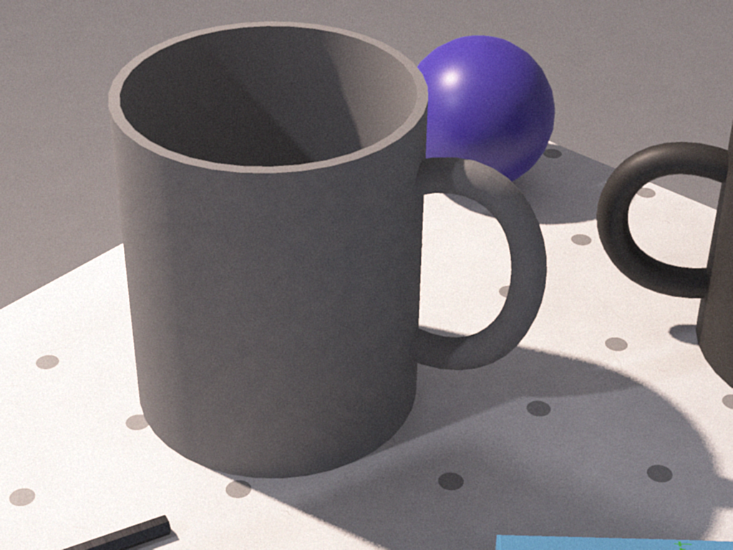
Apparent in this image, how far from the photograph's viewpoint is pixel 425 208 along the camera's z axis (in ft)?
1.74

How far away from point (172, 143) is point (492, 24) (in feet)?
7.96

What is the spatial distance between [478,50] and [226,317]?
7.00 inches

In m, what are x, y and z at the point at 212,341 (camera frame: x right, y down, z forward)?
(-0.041, 0.018, 0.386)

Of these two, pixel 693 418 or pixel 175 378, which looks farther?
pixel 693 418

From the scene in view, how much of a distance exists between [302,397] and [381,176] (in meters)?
0.07

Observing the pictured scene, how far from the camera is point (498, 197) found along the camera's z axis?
38.1 cm

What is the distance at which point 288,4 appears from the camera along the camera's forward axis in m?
2.86

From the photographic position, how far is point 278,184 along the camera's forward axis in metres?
0.35

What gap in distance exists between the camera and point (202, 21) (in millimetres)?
2787

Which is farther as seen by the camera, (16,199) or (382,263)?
(16,199)

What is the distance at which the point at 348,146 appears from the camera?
17.19 inches

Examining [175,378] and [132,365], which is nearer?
[175,378]

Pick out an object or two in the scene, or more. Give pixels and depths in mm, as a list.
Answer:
- ball (487, 104): 503 mm

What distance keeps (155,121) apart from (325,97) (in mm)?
52

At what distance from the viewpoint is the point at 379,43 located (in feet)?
1.35

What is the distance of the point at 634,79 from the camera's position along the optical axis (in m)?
2.61

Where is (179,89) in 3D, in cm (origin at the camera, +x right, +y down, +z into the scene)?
(-5.5, -5.4, 41.9)
